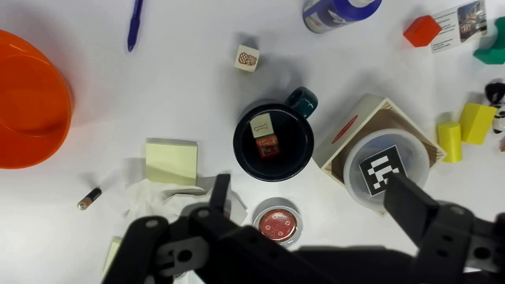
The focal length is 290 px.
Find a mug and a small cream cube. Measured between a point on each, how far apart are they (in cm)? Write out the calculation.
Mug: pixel (274, 169), depth ≈ 40.1 cm
Small cream cube: pixel (247, 54), depth ≈ 39.3 cm
Gap in the image plane ≈ 16.0 cm
Depth gap = 40.1 - 39.3 = 0.8 cm
Distance = √(gap in the image plane² + depth gap²) = √(16.0² + 0.8²) = 16.0 cm
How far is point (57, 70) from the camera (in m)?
0.39
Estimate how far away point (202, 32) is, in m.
0.41
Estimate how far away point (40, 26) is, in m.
0.40
